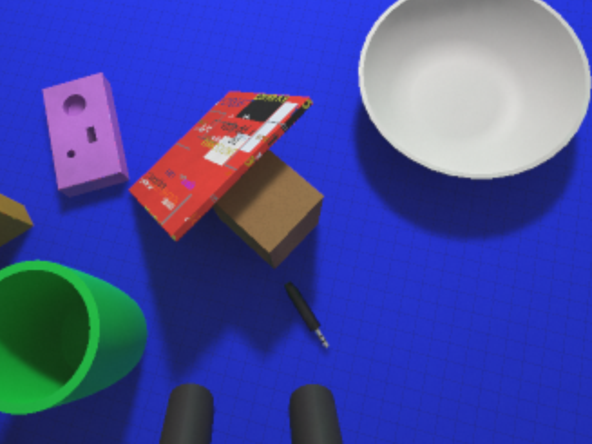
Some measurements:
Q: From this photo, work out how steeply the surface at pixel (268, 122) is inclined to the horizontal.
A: 45 degrees.
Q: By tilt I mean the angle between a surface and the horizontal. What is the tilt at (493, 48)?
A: 36 degrees.
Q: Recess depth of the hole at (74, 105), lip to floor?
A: 0.009 m.
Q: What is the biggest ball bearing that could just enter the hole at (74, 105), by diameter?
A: 0.018 m.
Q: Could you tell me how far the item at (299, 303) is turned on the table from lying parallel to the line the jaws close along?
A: 58 degrees.
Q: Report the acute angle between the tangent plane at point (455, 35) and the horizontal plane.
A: 37 degrees.
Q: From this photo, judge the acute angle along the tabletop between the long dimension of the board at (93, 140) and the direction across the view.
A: 74 degrees.
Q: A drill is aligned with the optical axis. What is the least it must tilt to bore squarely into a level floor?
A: 15 degrees.
